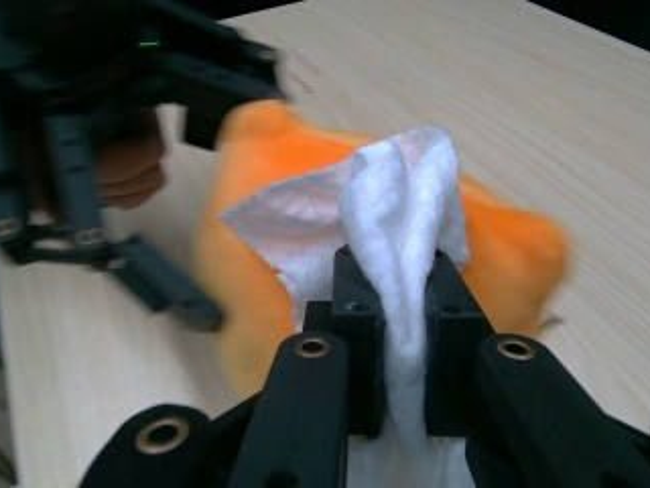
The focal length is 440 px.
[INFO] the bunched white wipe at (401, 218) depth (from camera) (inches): 3.6
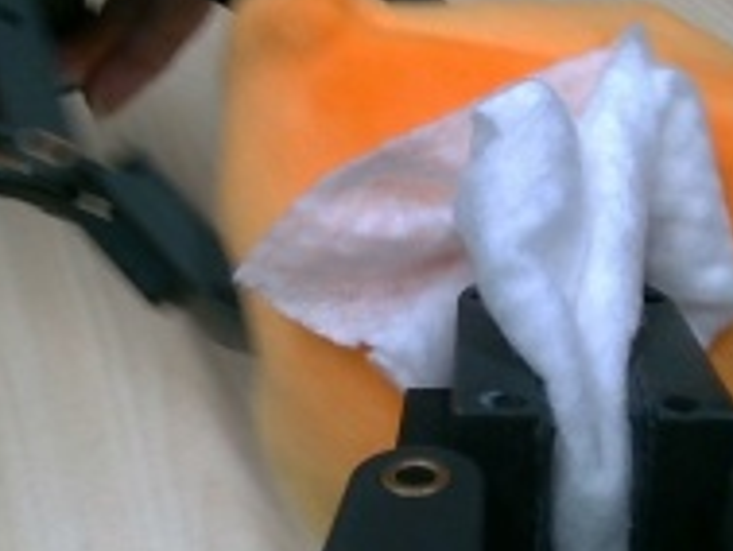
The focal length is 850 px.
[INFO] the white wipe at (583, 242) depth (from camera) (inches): 3.5
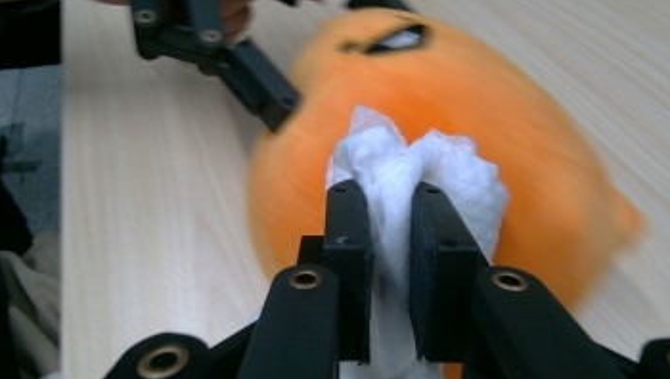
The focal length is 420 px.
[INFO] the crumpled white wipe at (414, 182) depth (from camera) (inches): 3.8
